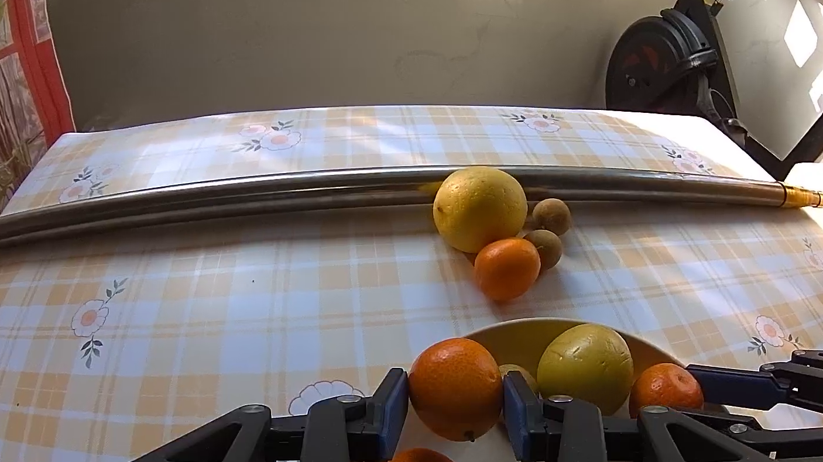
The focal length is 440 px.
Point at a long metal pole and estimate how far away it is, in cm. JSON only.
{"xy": [400, 185], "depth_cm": 29.9}
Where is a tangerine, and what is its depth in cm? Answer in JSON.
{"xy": [455, 383], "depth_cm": 13.6}
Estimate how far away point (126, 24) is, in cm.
92.4
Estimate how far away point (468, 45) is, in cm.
129.8
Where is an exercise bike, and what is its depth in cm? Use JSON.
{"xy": [667, 64], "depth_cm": 104.5}
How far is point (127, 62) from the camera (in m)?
1.01
